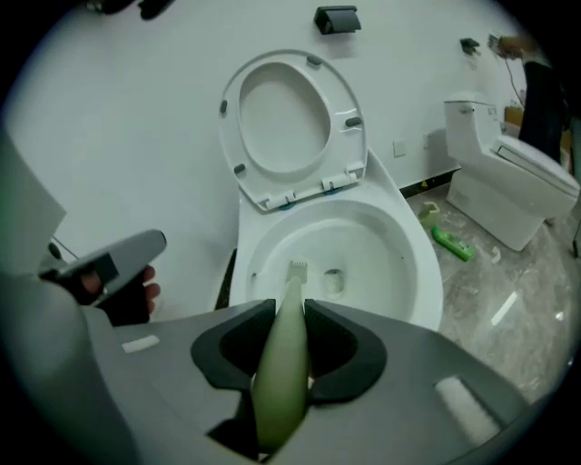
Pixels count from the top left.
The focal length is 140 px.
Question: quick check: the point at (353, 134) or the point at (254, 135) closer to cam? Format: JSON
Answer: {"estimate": "point at (353, 134)"}

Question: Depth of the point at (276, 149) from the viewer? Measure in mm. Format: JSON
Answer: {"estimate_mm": 320}

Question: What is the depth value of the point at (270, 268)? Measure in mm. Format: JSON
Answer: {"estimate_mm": 348}

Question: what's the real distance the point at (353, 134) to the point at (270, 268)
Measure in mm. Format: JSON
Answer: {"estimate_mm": 385}

